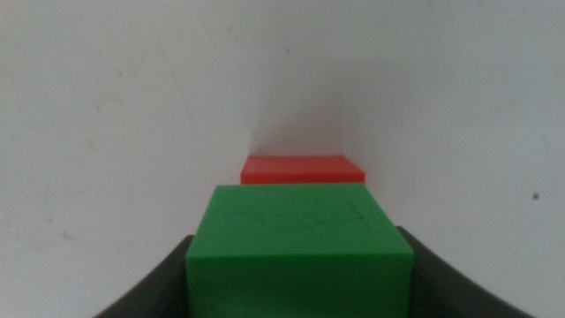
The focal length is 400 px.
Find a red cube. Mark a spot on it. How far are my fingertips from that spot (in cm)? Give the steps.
Where the fingertips would meet: pixel (295, 263), depth ~ 11.9 cm
Red cube: pixel (302, 170), depth ~ 18.6 cm
Ahead = object depth - fingertip depth = 18.6 - 11.9 = 6.7 cm
Right of the fingertips ~ 0.5 cm
Down from the fingertips ~ -2.6 cm
Total distance = sqrt(ahead**2 + right**2 + down**2) = sqrt(6.7**2 + 0.5**2 + (-2.6)**2) = 7.2 cm
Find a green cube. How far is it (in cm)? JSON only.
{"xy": [300, 256], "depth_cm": 9.4}
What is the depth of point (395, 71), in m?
0.201
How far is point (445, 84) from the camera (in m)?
0.203
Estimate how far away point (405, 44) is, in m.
0.200
